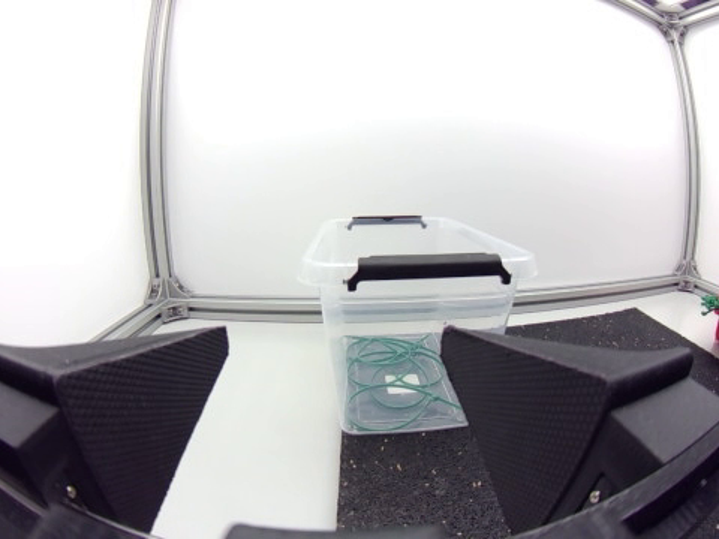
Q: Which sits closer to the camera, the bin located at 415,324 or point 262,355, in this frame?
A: the bin located at 415,324
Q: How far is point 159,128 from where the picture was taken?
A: 526 millimeters
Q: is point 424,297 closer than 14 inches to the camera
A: yes
